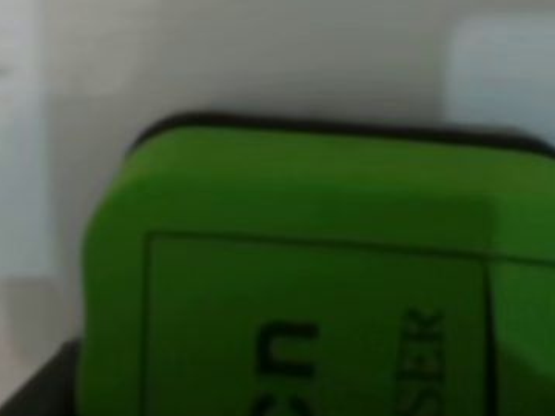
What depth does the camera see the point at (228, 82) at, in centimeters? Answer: About 10.5 cm.
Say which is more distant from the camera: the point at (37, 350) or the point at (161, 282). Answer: The point at (37, 350).
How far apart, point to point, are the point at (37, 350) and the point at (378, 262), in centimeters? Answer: About 5.2 cm.
